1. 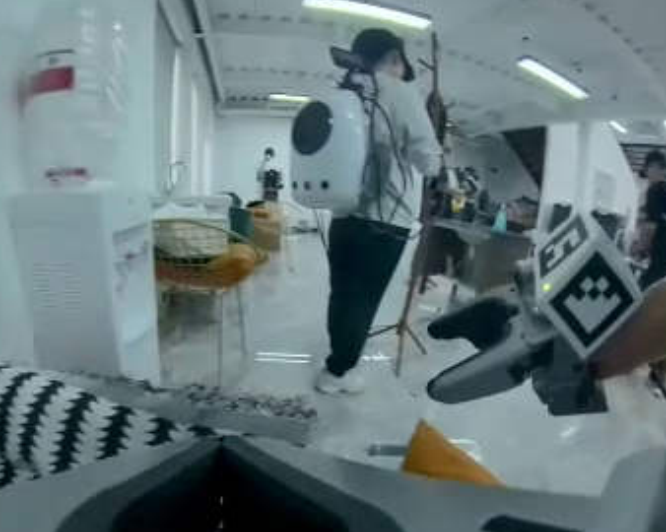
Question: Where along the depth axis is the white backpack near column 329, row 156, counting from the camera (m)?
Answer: 0.93 m

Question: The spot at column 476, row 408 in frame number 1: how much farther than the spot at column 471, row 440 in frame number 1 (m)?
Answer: 0.23 m

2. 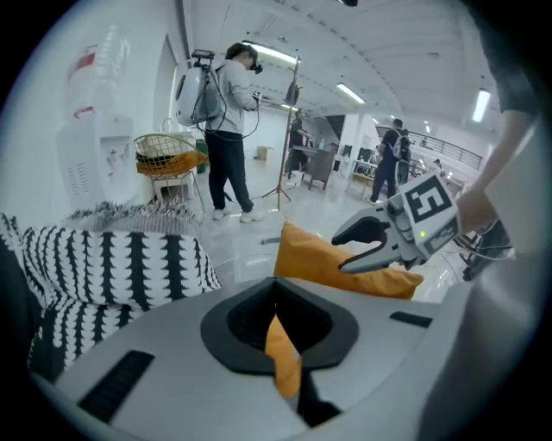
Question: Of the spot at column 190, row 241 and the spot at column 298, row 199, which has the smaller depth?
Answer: The spot at column 190, row 241

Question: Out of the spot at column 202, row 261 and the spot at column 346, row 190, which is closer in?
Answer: The spot at column 202, row 261

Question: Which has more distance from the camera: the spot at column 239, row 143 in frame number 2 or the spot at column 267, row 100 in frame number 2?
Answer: The spot at column 267, row 100 in frame number 2

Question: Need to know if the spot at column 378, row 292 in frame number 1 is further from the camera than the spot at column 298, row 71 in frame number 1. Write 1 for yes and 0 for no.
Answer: 0

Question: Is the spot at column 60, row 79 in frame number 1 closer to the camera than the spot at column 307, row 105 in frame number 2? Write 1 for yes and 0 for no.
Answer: 1

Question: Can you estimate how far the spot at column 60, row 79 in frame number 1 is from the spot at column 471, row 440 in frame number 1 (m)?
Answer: 1.80 m

